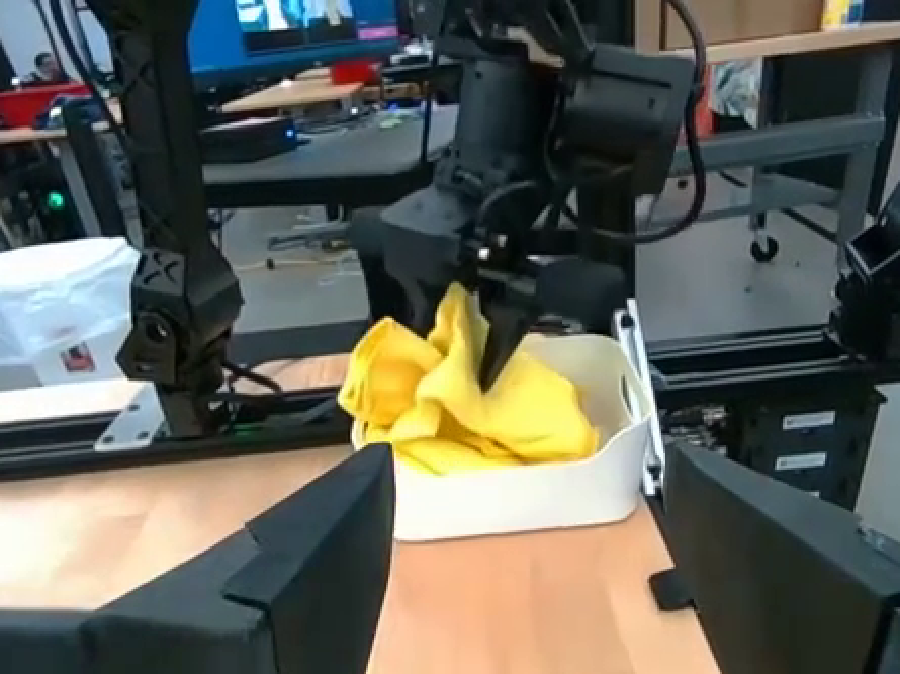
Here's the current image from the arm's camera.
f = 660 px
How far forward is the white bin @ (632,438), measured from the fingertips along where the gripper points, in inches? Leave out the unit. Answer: 11.1
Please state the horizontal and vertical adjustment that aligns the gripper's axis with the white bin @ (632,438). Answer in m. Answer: 0.092 right / 0.127 down
